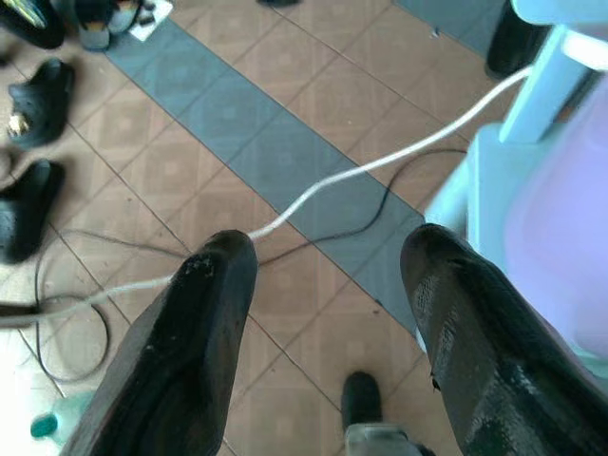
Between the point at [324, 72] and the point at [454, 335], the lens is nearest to the point at [454, 335].
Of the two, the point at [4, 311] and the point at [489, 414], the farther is the point at [4, 311].
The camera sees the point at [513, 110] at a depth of 42.1 cm.
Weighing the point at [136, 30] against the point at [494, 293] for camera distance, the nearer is the point at [494, 293].
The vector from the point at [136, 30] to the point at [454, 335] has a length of 119.4 cm.
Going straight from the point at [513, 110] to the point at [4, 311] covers 101.3 cm.
